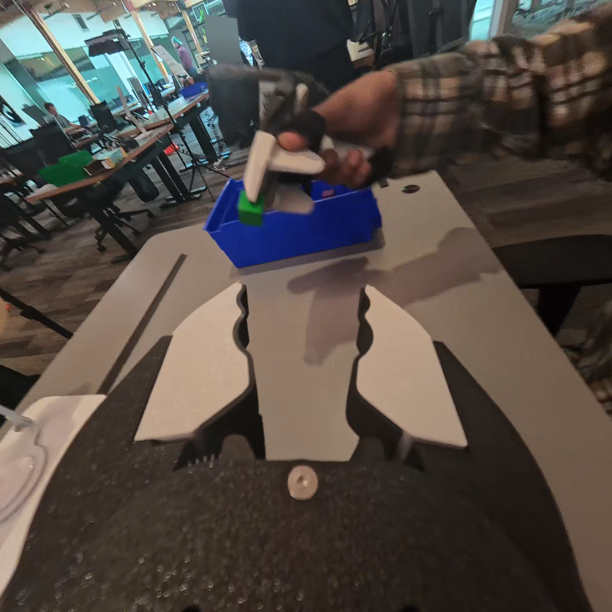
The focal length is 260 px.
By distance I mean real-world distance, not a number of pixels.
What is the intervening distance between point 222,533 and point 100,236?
3611mm

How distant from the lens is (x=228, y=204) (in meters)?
0.536

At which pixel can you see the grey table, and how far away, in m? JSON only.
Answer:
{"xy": [430, 298], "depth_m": 0.345}

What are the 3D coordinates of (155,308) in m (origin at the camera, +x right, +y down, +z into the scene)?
(-0.292, 0.005, 0.499)

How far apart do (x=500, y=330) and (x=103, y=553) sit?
0.355 metres

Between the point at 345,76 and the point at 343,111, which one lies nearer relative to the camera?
the point at 343,111

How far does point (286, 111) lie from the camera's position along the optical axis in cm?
21.9

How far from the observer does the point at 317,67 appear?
1.047m

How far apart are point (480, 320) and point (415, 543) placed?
12.78 inches

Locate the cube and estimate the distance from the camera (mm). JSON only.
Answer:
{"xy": [251, 212], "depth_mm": 218}

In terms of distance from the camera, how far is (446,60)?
22.0 centimetres

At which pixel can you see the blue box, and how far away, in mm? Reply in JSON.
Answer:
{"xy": [298, 233], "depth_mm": 440}

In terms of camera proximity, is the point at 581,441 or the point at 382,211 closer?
the point at 581,441

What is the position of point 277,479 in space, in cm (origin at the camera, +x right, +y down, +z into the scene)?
(-0.5, 3.4, 5.0)

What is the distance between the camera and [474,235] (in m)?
0.399

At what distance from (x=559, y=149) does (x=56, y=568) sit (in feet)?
1.403

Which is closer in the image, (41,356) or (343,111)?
(343,111)

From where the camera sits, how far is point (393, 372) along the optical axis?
0.257 ft

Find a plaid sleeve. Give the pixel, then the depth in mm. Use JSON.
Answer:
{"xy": [496, 99], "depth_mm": 229}

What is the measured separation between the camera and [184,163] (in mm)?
4056

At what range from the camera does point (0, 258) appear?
3199 millimetres
